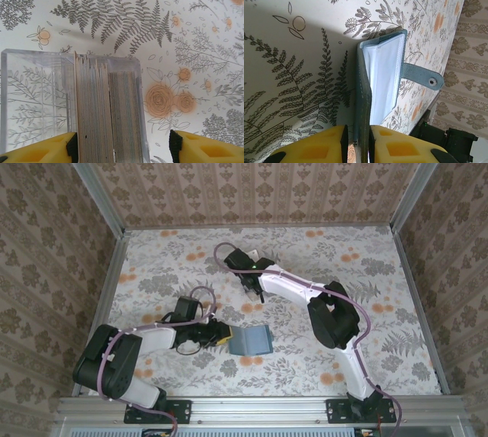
### tell me up or down in the wrist image to point at the card holder seen at 364,97
(1) up
(2) down
(1) up

